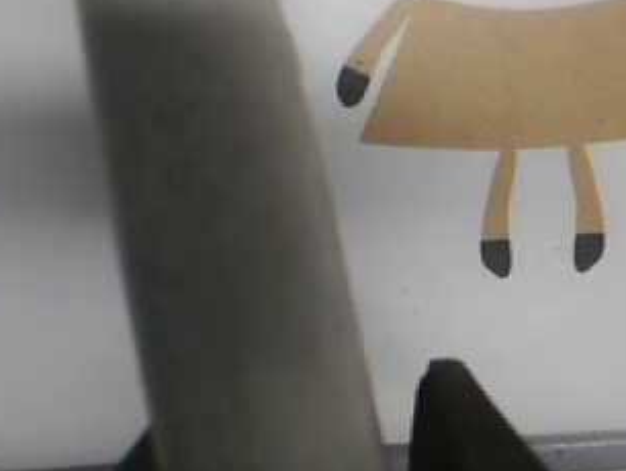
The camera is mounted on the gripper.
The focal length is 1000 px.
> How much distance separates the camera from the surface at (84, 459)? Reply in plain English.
In this image, the depth of the surface at (84, 459) is roughly 0.185 metres.
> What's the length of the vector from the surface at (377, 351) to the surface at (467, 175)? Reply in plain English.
The segment joining the surface at (377, 351) and the surface at (467, 175) has a length of 0.035 metres.
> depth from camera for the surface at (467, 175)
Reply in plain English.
The surface at (467, 175) is at a depth of 0.169 metres.
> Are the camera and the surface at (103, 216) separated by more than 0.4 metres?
Nope.
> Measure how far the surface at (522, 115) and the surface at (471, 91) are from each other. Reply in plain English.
The surface at (522, 115) and the surface at (471, 91) sit about 0.010 metres from each other.
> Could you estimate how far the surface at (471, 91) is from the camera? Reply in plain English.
The range from the camera to the surface at (471, 91) is 0.165 metres.
